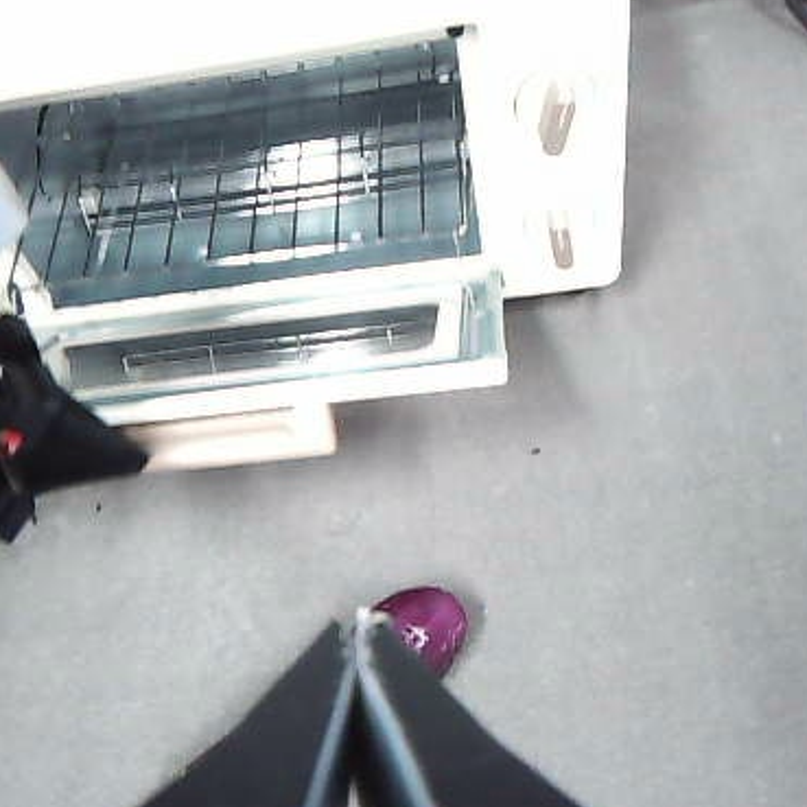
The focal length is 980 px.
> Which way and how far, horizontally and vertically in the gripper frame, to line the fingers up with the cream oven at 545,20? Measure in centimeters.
right 7.7 cm / up 9.1 cm
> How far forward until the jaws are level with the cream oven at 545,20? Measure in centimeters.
approx. 34.1 cm
